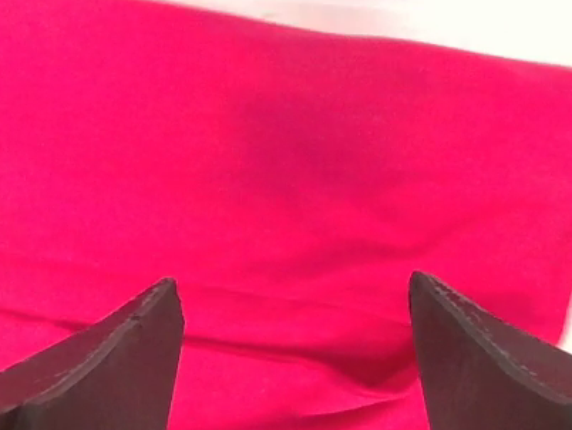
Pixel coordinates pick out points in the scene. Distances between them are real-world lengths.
Input: Distance from the spot at [429, 40] to the spot at [501, 282]?
Output: 10.1 cm
Input: Please report the distance between the lens and the spot at [501, 282].
Output: 22.4 cm
Input: In this picture, how far from the camera is the spot at [564, 163]?
Output: 21.0 cm
